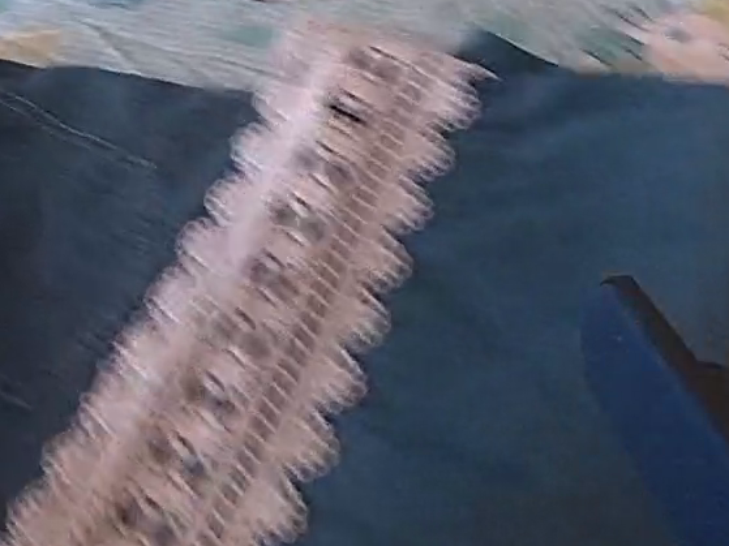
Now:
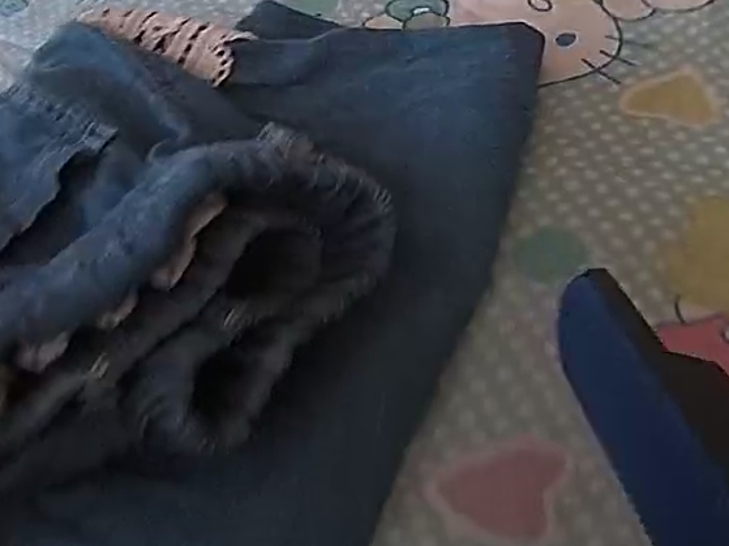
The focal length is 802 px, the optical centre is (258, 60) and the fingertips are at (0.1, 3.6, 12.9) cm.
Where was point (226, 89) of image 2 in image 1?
[471, 130]
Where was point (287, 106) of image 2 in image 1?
[520, 147]
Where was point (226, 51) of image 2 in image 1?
[472, 90]
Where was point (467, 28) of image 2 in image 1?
[692, 83]
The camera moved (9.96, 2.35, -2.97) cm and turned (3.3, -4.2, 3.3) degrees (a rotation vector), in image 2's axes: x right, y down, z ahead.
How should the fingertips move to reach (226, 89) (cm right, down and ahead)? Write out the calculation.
Match in image 1: (471, 130)
Lens distortion: small
Without the rotation = (471, 130) rotated by (-3.3, 4.2, -3.3) degrees = (542, 164)
Shift in x = 542 − 226 = 316 px
Pixels from centre = 542 − 258 = 284 px
Depth = (focal length × move right − pixels from centre × move ahead) / shift = (802 × 9.96 − 284 × (-2.97)) / 316 = (7987.92 − (-843.48)) / 316 = 8831.4 / 316 = 27.9 cm
Right of the camera = (x − centre x) × depth / focal length = (226 − 258) × 27.9 / 802 = -1.1 cm
Down from the camera = (y − centre y) × depth / focal length = (89 − 60) × 27.9 / 802 = 1.0 cm
Offset = (right, down, depth) − fingertips = (-1.1, 1.0, 27.9) − (0.1, 3.6, 12.9) = (-1.2, -2.6, 15.0) cm
Between the fingers? no
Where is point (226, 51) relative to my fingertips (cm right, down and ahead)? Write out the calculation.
Match in image 1: (472, 90)
Lens distortion: small
Without the rotation = (472, 90) rotated by (-3.3, 4.2, -3.3) degrees = (540, 123)
Shift in x = 540 − 226 = 314 px
Pixels from centre = 540 − 258 = 282 px
Depth = (focal length × move right − pixels from centre × move ahead) / shift = (802 × 9.96 − 282 × (-2.97)) / 314 = (7987.92 − (-837.54)) / 314 = 8825.46 / 314 = 28.1 cm
Right of the camera = (x − centre x) × depth / focal length = (226 − 258) × 28.1 / 802 = -1.1 cm
Down from the camera = (y − centre y) × depth / focal length = (51 − 60) × 28.1 / 802 = -0.3 cm
Offset = (right, down, depth) − fingertips = (-1.1, -0.3, 28.1) − (0.1, 3.6, 12.9) = (-1.2, -3.9, 15.2) cm
Between the fingers? no
